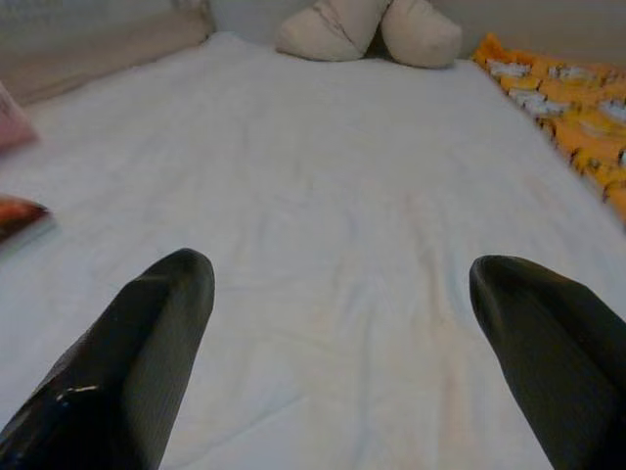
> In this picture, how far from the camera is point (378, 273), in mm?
337
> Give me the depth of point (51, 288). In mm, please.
296
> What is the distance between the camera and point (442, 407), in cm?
24.2
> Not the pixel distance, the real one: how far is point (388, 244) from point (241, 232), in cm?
13.8
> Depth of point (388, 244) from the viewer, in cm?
37.4
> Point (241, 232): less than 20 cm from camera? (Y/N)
N.
